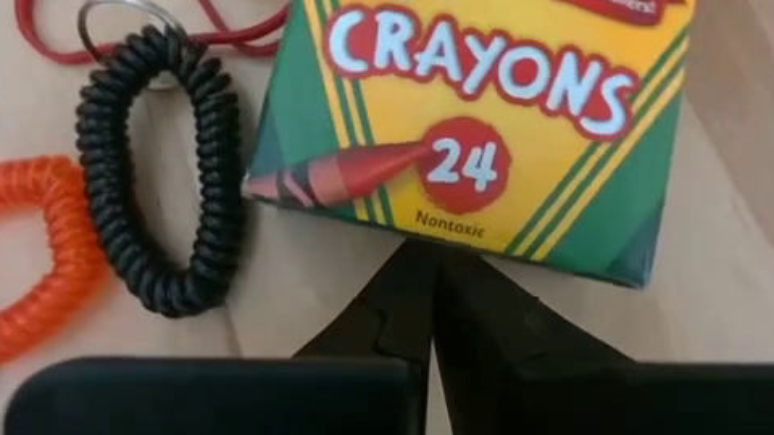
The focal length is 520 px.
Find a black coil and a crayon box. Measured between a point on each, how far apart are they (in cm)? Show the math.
Black coil: at (176, 290), depth ≈ 10.7 cm
Crayon box: at (470, 113), depth ≈ 8.8 cm
Gap across the image ≈ 6.7 cm
Depth gap = 10.7 − 8.8 = 1.9 cm
Distance = √(gap across the image² + depth gap²) = √(6.7² + 1.9²) = 7.0 cm
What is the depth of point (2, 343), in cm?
10.5
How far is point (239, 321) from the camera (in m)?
0.112
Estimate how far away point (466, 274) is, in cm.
8.4
